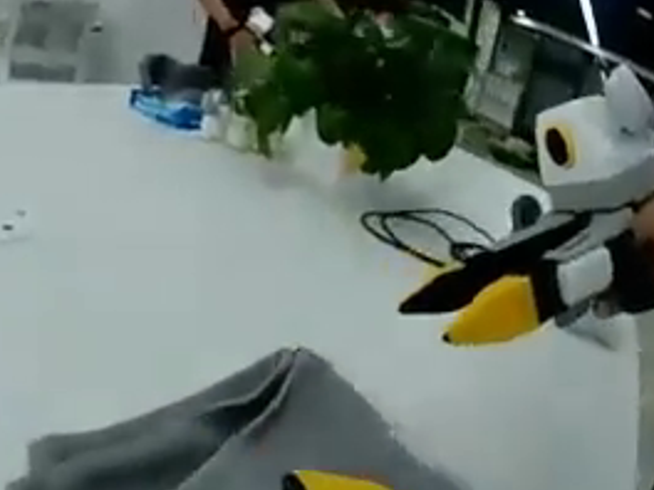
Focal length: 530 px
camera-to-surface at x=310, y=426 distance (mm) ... 251
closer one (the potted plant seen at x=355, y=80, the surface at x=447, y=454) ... surface at x=447, y=454
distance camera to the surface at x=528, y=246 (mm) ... 322
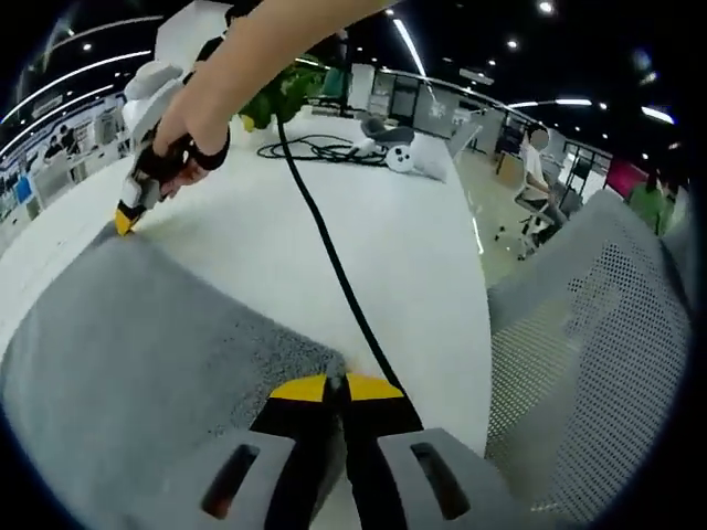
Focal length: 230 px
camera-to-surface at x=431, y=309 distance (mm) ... 180
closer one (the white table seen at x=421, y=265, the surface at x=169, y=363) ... surface at x=169, y=363
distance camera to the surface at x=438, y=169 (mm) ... 453
